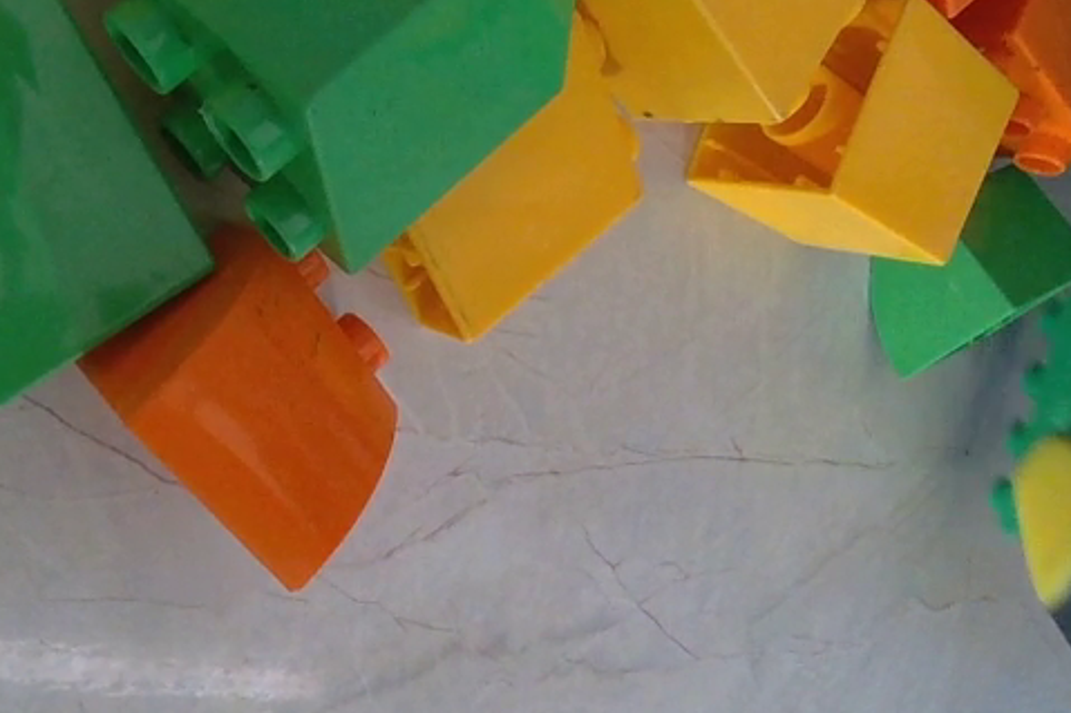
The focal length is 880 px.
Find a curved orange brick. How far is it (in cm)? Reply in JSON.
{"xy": [247, 390], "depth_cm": 9.9}
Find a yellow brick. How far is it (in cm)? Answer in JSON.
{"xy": [721, 16], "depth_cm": 11.3}
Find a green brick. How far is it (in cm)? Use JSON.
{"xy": [352, 61], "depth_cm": 7.9}
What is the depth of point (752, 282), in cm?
17.8
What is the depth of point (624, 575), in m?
0.188
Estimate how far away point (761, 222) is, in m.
0.174
